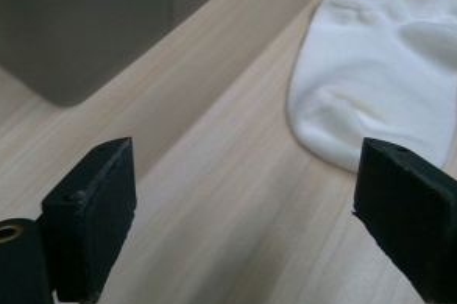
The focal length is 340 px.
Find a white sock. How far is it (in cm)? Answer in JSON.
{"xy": [396, 39], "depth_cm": 19.2}
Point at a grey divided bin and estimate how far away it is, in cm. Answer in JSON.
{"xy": [64, 11], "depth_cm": 11.2}
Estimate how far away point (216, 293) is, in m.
0.123
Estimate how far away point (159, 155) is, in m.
0.148
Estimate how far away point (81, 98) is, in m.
0.154
